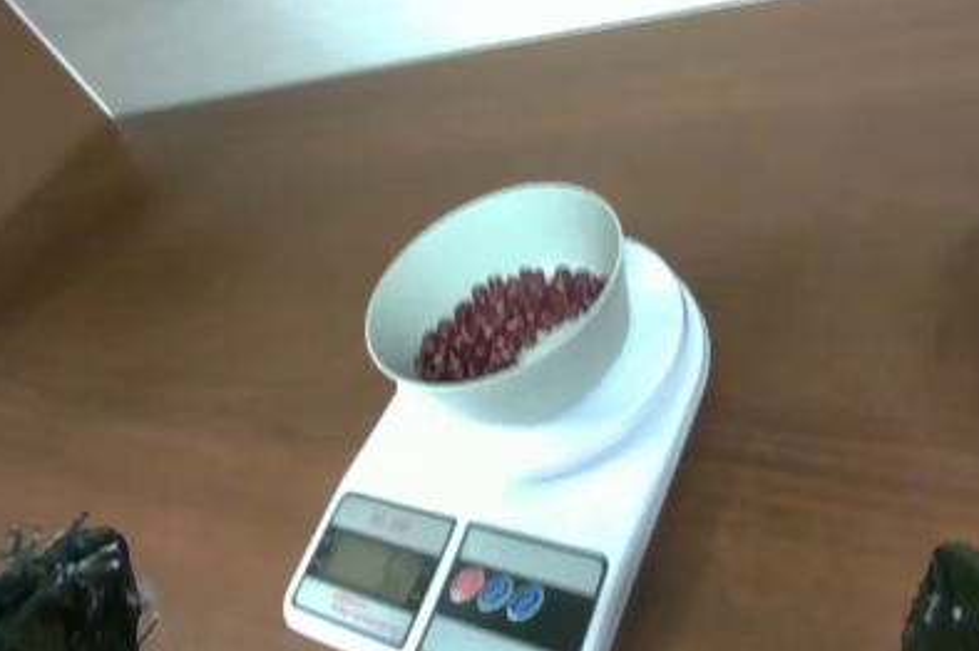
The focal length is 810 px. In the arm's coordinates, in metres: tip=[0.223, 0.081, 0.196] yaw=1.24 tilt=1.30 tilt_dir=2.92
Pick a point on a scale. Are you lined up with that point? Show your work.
Scale: pixel (478, 545)
Going straight down, the gripper lands: below the picture
Gap right in the picture ≈ -0.101 m
Gap up in the picture ≈ 0.129 m
Picture right, in the arm's axes = (cos(yaw), sin(yaw)) = (cos(1.24), sin(1.24)) = (0.325, 0.946)
Picture up, in the arm's axes = (-sin(yaw), cos(yaw)) = (-0.946, 0.325)
Move = gap right · picture right + gap up · picture up = -0.101 · (0.325, 0.946) + 0.129 · (-0.946, 0.325) = (-0.155, -0.054) m
New position = tip + move = (0.223, 0.081) + (-0.155, -0.054) = (0.068, 0.027) m
Length of the move = √((-0.155)² + (-0.054)²) = 0.164 m
Lined up (within 0.02 m)? 0.164 ≥ 0.02, so no
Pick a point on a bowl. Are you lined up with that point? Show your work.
Bowl: pixel (537, 224)
Going straight down, the gripper lands: below the picture
Gap right in the picture ≈ -0.056 m
Gap up in the picture ≈ 0.263 m
Picture right, in the arm's axes = (cos(yaw), sin(yaw)) = (cos(1.24), sin(1.24)) = (0.325, 0.946)
Picture up, in the arm's axes = (-sin(yaw), cos(yaw)) = (-0.946, 0.325)
Move = gap right · picture right + gap up · picture up = -0.056 · (0.325, 0.946) + 0.263 · (-0.946, 0.325) = (-0.267, 0.032) m
New position = tip + move = (0.223, 0.081) + (-0.267, 0.032) = (-0.044, 0.113) m
Length of the move = √((-0.267)² + 0.032²) = 0.269 m
Lined up (within 0.02 m)? 0.269 ≥ 0.02, so no
